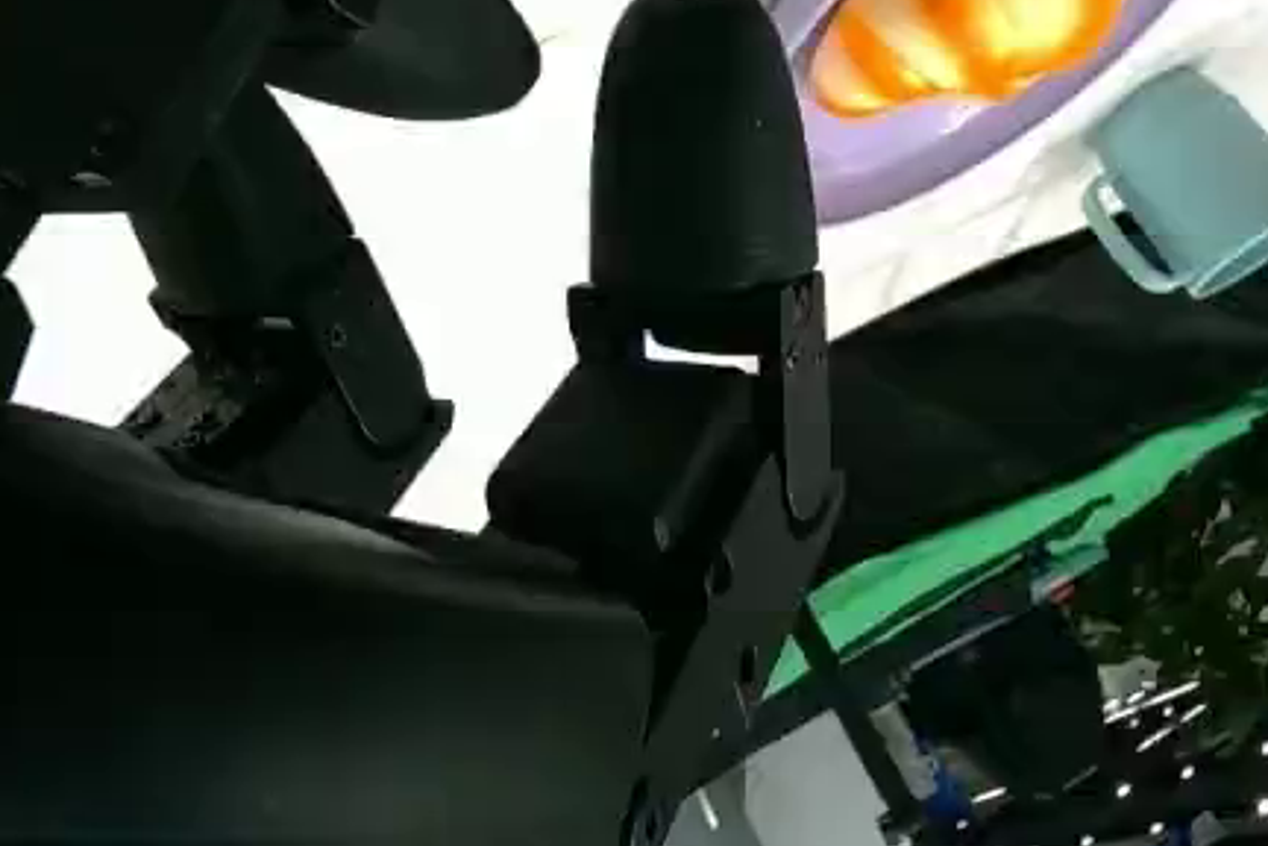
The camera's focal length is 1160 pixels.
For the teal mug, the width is 4 in.
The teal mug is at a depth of 21 in.
